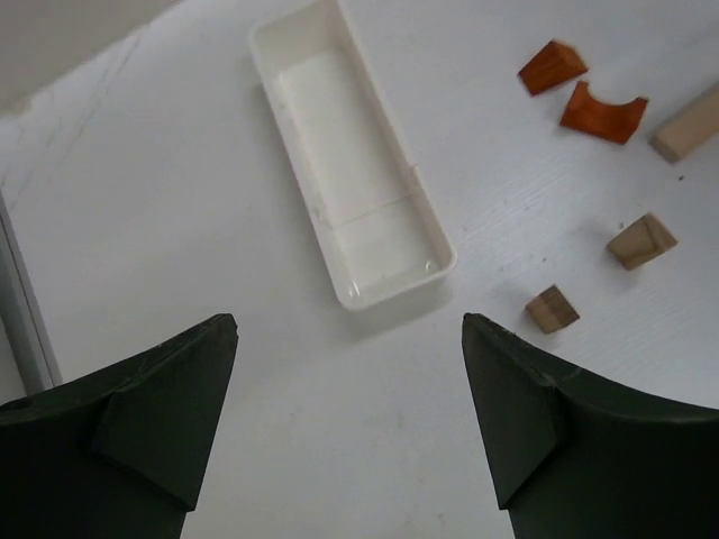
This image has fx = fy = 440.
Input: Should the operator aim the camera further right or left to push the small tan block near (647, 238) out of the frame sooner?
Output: left
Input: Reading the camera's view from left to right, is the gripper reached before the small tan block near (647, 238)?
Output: yes
